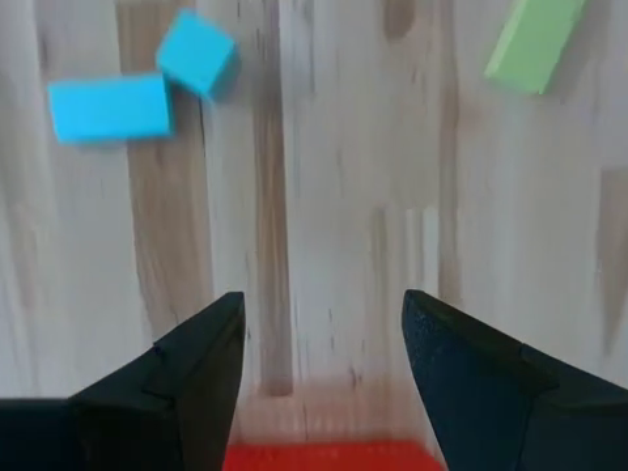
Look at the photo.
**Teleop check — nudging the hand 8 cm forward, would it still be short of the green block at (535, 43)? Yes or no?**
Yes

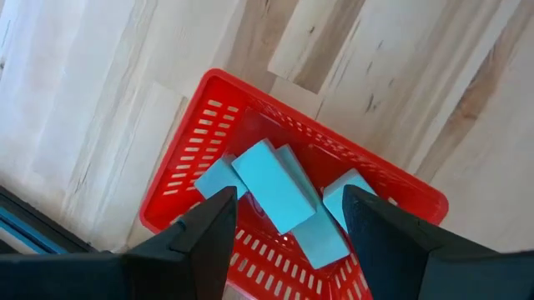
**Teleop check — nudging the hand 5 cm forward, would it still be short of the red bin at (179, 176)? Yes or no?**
Yes

